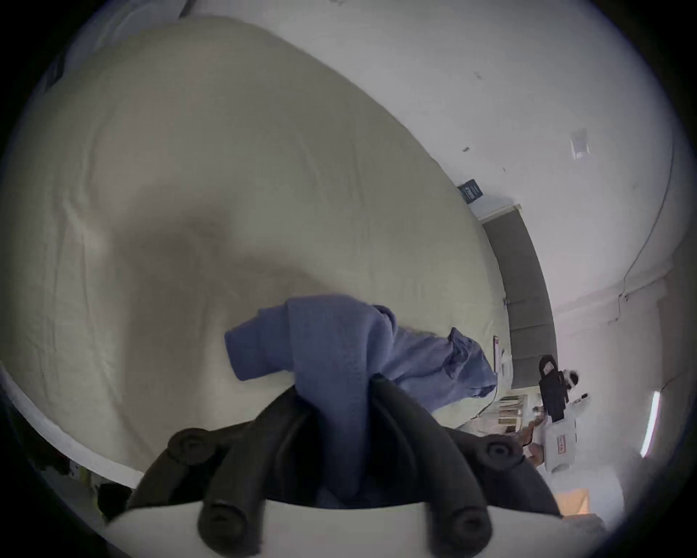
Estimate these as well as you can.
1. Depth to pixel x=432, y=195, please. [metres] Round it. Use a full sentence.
In camera coordinates, pixel x=432, y=195 has a depth of 0.63 m.
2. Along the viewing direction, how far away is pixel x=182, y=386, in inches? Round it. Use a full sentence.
Pixel x=182, y=386 appears at a camera distance of 5 in.
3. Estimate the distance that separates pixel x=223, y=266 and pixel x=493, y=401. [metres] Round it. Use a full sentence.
A straight line from pixel x=223, y=266 to pixel x=493, y=401 would be 1.01 m long.
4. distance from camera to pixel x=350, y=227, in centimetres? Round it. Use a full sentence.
The distance between the lens and pixel x=350, y=227 is 31 cm.
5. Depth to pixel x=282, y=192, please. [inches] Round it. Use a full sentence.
The distance from the camera to pixel x=282, y=192 is 10 in.
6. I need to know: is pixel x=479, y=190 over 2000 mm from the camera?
No
